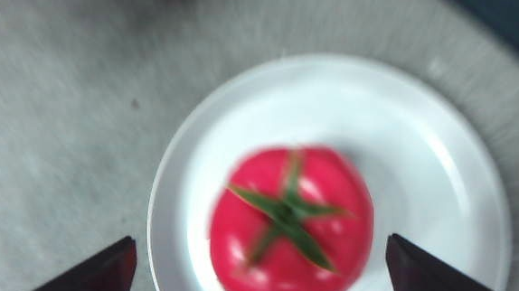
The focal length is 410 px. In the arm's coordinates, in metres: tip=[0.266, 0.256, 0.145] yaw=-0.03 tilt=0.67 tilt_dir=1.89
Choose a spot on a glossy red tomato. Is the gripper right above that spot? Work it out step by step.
Glossy red tomato: pixel (290, 229)
Spot straight below the gripper: (294, 250)
Error right in the image ≈ -0.001 m
Error up in the image ≈ 0.009 m
Image right, in the arm's axes = (cos(yaw), sin(yaw)) = (cos(-0.03), sin(-0.03)) = (1.000, -0.030)
Image up, in the arm's axes = (-sin(yaw), cos(yaw)) = (0.030, 1.000)
Move = error right · image right + error up · image up = -0.001 · (1.000, -0.030) + 0.009 · (0.030, 1.000) = (-0.001, 0.009) m
Target = tip + move = (0.266, 0.256) + (-0.001, 0.009) = (0.265, 0.265) m
Distance to move = √((-0.001)² + 0.009²) = 0.009 m
Lined up (within 0.02 m)? 0.009 < 0.02, so yes
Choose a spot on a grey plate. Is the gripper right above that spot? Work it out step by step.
Grey plate: pixel (444, 161)
Spot straight below the gripper: (294, 250)
Error right in the image ≈ 0.071 m
Error up in the image ≈ 0.047 m
Image right, in the arm's axes = (cos(yaw), sin(yaw)) = (cos(-0.03), sin(-0.03)) = (1.000, -0.030)
Image up, in the arm's axes = (-sin(yaw), cos(yaw)) = (0.030, 1.000)
Move = error right · image right + error up · image up = 0.071 · (1.000, -0.030) + 0.047 · (0.030, 1.000) = (0.072, 0.045) m
Target = tip + move = (0.266, 0.256) + (0.072, 0.045) = (0.338, 0.301) m
Distance to move = √(0.072² + 0.045²) = 0.085 m
Lined up (within 0.02 m)? 0.085 ≥ 0.02, so no
